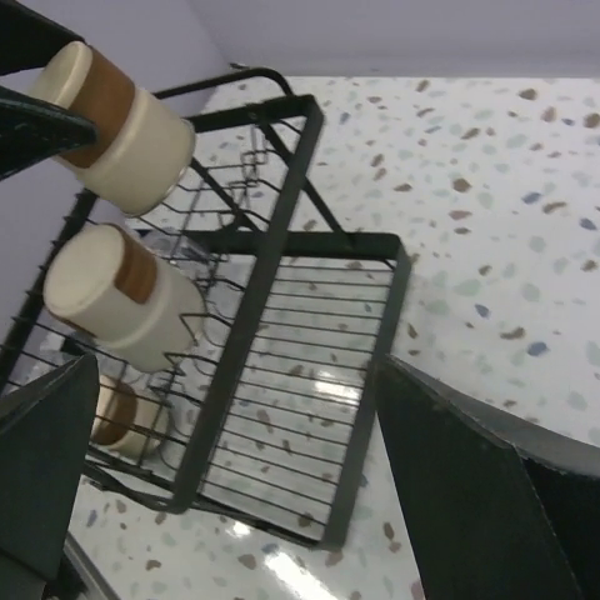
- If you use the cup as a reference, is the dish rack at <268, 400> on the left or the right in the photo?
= right
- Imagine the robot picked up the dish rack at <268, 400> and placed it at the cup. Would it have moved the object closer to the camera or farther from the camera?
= closer
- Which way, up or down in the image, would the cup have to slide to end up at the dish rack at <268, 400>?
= down
